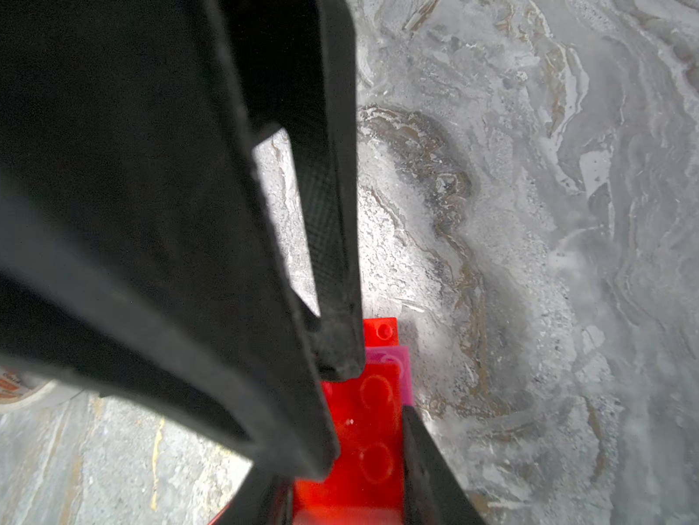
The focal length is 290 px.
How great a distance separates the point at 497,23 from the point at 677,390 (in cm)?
27.1

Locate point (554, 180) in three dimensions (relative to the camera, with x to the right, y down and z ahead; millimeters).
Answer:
(144, -54, 203)

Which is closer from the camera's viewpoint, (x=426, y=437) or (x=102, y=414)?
(x=426, y=437)

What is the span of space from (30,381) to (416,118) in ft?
1.08

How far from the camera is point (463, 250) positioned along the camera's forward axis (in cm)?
19.7

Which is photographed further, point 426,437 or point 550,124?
point 550,124

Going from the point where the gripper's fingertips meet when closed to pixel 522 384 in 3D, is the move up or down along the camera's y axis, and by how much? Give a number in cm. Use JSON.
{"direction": "down", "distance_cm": 1.9}

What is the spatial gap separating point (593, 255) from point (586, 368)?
0.218ft

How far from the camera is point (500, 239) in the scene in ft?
0.65

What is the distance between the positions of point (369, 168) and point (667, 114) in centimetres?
21.6

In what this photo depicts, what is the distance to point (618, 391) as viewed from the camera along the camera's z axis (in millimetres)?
169

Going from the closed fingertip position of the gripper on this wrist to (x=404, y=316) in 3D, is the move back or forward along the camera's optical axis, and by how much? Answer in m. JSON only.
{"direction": "forward", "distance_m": 0.095}

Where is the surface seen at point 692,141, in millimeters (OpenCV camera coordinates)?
(238, -78, 200)

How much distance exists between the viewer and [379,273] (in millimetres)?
200

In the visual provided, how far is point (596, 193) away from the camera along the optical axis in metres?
0.20

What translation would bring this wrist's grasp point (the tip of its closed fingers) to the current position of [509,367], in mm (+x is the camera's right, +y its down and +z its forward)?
(95, 10, 81)

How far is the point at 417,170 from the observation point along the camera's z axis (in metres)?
0.21

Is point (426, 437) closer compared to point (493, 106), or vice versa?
point (426, 437)

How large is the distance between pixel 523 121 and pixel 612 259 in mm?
108

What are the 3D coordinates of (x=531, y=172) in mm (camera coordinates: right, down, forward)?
(129, -60, 206)

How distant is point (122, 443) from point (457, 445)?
0.681 feet

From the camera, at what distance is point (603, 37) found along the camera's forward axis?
227 millimetres

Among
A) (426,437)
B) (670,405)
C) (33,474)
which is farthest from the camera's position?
(33,474)

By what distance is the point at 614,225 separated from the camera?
0.629ft

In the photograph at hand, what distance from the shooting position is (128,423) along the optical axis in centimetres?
19.3

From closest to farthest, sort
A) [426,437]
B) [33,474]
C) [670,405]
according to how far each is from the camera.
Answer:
[426,437]
[670,405]
[33,474]

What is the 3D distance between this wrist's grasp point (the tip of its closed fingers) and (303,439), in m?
0.05
